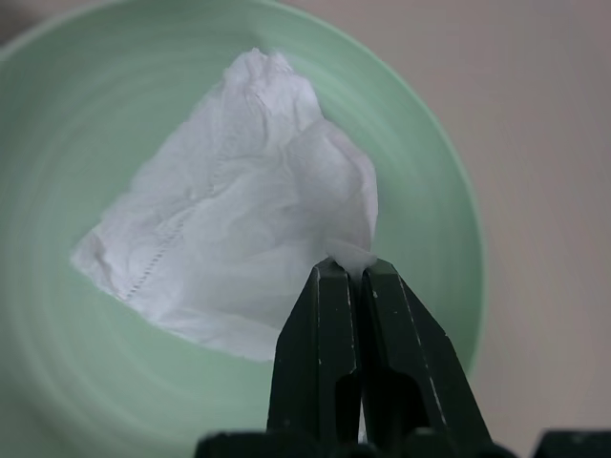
Question: How far back from the lens is pixel (280, 413)? Report lengths in centimetres.
Answer: 5.8 centimetres

Question: Guess how far the mint-green plate at (56, 153) is from the lens. Report lengths in centimetres.
Answer: 13.4 centimetres

Question: Relative to the camera, is pixel (339, 280) nearer than pixel (78, 366)? Write 1 for yes and 0 for no.
Answer: 1

Question: Camera distance of pixel (97, 389)? Report lengths in centimetres.
Answer: 12.7 centimetres

Question: From where the camera is, is pixel (327, 251) the more distant one compared to pixel (263, 117)? Write 1 for yes and 0 for no.
Answer: 0

Question: Depth to pixel (78, 193), please. Report lengths in centimetres.
Answer: 13.4 centimetres

